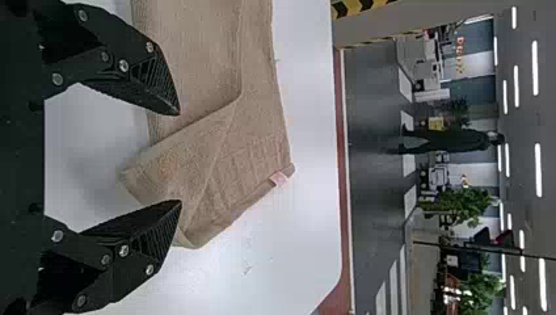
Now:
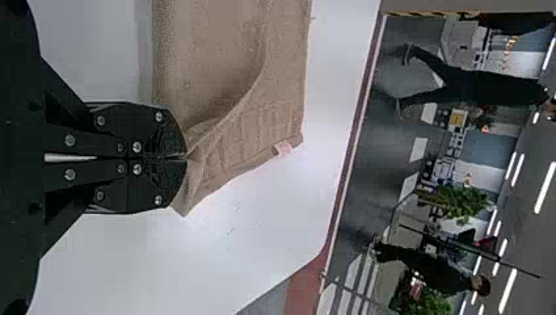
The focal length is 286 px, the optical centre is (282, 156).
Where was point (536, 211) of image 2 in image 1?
[539, 195]
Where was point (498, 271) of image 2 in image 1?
[526, 265]
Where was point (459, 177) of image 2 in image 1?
[456, 180]
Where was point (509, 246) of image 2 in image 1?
[527, 235]
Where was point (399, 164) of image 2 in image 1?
[394, 181]
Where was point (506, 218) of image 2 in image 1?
[514, 209]
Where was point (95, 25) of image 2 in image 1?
[97, 103]
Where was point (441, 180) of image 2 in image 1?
[439, 187]
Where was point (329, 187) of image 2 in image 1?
[331, 210]
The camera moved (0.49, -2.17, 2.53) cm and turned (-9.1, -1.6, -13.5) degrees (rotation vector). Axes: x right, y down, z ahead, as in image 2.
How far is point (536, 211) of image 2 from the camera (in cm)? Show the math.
Match in image 1: (539, 195)
Lens distortion: small
Without the rotation = (539, 195) rotated by (9.1, 1.6, 13.5) degrees = (536, 210)
Shift in y = 210 - 211 = -1 px, too small to triangulate
Estimated depth ≈ 659.3 cm
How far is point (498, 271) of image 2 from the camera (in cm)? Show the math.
Match in image 1: (526, 265)
Lens distortion: small
Without the rotation = (526, 265) rotated by (9.1, 1.6, 13.5) degrees = (499, 269)
Shift in y = 269 - 271 = -2 px, too small to triangulate
Estimated depth ≈ 826.0 cm
